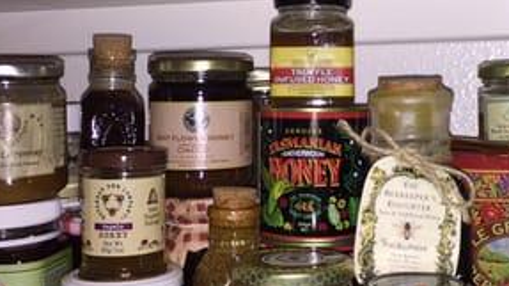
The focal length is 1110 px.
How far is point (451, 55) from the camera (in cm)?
81.2
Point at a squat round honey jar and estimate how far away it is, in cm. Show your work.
Pixel: (6, 128)
Opposite edges: (4, 55), (9, 203)
Size in pixels = √((9 - 4)² + (203 - 55)²) = 148 px
True size ≈ 9.0 cm
Depth = focal length · true size / size in pixels = 1110 · 9.0 / 148 = 67.5 cm
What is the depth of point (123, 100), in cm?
76.5
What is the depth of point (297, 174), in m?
0.667
